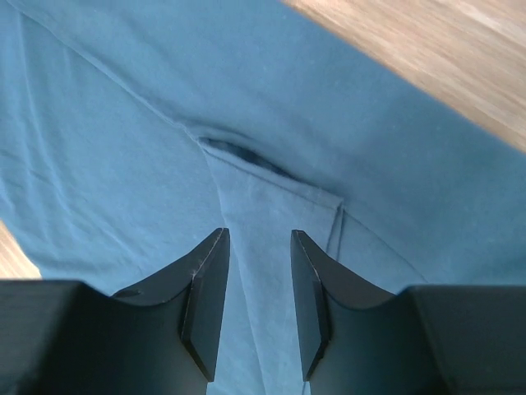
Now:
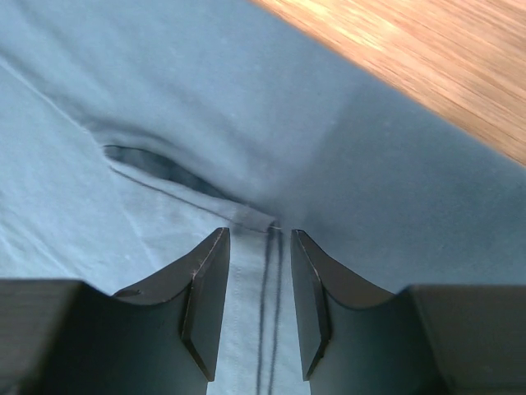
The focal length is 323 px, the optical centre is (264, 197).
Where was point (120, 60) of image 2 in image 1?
[215, 71]
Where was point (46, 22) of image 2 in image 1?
[151, 39]
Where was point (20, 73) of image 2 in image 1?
[116, 78]
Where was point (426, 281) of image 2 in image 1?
[462, 251]
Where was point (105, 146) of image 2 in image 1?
[199, 138]
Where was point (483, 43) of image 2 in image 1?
[511, 73]
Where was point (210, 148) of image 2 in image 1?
[288, 144]
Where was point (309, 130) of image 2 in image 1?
[374, 131]
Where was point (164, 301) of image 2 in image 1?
on the gripper
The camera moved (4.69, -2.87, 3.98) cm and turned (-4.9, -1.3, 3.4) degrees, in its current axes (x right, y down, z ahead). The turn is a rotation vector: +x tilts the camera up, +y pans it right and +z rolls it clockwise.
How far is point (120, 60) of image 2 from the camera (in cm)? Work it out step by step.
Same point in image 1: (215, 71)
Lens distortion: small
With the camera's turn undone = (215, 71) rotated by (4.9, 1.3, -3.4) degrees = (212, 42)
Shift in x = 212 - 120 = 92 px
Pixels from centre = 212 - 264 = -52 px
Depth = (focal length * move right - pixels from centre * move ahead) / shift = (323 * 4.69 - (-52) * 3.98) / 92 = (1514.87 - (-206.96)) / 92 = 1721.83 / 92 = 18.7 cm
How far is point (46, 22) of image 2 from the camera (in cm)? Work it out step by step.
Same point in image 1: (151, 39)
Lens distortion: small
With the camera's turn undone = (151, 39) rotated by (4.9, 1.3, -3.4) degrees = (144, 12)
Shift in x = 144 - 46 = 98 px
Pixels from centre = 144 - 264 = -120 px
Depth = (focal length * move right - pixels from centre * move ahead) / shift = (323 * 4.69 - (-120) * 3.98) / 98 = (1514.87 - (-477.6)) / 98 = 1992.47 / 98 = 20.3 cm
